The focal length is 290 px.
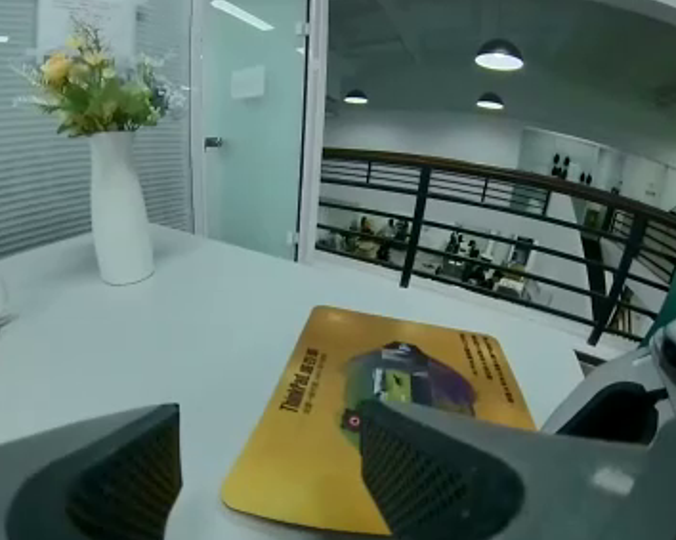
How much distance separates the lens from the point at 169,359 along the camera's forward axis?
25.2 centimetres

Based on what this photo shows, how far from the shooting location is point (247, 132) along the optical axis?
1841mm

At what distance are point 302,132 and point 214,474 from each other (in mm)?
1868

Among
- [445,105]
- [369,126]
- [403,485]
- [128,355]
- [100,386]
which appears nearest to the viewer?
[403,485]

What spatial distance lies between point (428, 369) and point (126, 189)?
45.6cm

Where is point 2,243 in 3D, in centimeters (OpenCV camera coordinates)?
(-87.3, -6.9, 44.0)

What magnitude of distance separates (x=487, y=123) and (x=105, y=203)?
595.7cm

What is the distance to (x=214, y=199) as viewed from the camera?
2.159 metres

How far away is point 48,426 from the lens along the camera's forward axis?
0.142m

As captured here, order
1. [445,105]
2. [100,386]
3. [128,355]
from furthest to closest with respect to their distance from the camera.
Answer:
1. [445,105]
2. [128,355]
3. [100,386]

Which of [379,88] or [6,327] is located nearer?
[6,327]

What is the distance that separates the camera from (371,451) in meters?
0.091

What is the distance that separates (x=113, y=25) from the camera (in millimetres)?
524

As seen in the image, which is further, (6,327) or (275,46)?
(275,46)

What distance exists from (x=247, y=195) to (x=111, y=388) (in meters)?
2.008

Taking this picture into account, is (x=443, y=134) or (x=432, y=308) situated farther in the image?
(x=443, y=134)

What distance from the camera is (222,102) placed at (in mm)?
1811

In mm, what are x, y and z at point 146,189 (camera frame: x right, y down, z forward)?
(-664, -289, 842)

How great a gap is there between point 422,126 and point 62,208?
569.4 centimetres

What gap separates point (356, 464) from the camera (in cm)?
19.4

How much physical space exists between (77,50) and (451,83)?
5.831 m

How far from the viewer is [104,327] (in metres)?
0.269

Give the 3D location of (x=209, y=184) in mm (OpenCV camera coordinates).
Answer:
(-1029, -713, 2123)
